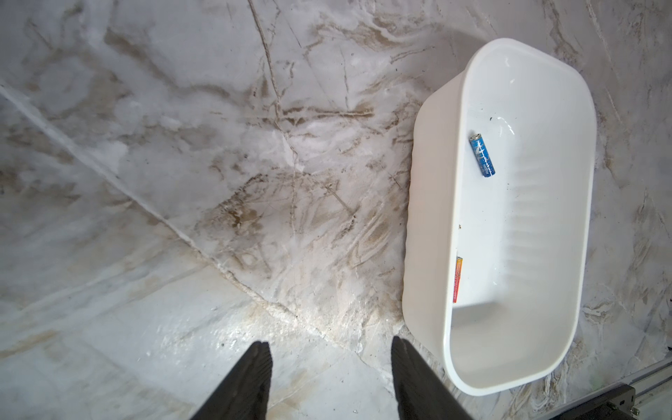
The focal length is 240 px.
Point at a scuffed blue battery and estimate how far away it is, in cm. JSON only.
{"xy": [477, 143], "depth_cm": 23.8}
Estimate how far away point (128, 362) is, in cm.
15.1
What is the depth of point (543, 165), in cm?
23.7
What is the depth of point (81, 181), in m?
0.14
